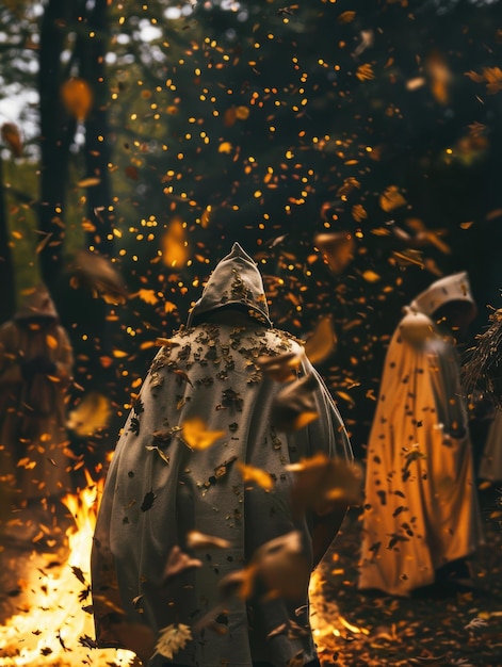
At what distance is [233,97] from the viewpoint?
14094mm

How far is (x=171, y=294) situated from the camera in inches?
493

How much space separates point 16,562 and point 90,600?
2853 millimetres

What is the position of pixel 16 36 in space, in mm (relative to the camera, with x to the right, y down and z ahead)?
(-3589, -4544, 15141)

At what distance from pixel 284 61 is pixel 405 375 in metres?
6.62

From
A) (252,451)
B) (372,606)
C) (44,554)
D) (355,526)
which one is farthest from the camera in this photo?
(355,526)

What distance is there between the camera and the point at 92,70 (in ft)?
46.5

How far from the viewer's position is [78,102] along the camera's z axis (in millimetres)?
4676

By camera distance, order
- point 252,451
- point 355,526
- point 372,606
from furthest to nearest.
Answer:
point 355,526, point 372,606, point 252,451

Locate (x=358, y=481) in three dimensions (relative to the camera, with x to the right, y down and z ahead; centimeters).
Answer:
(35, 48, 319)

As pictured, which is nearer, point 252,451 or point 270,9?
point 252,451

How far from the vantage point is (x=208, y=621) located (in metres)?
3.97

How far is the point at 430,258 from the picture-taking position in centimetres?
1323

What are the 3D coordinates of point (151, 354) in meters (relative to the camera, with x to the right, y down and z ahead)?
(-1.32, 0.28, 13.16)

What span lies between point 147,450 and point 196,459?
0.23 meters

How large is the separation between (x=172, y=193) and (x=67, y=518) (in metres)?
6.13

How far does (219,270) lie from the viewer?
452cm

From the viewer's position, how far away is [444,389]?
7.70m

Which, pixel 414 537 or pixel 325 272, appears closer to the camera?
pixel 414 537

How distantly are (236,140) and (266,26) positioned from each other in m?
1.72

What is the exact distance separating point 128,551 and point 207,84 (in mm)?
10897

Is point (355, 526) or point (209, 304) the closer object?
point (209, 304)

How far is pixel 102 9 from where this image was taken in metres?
14.0
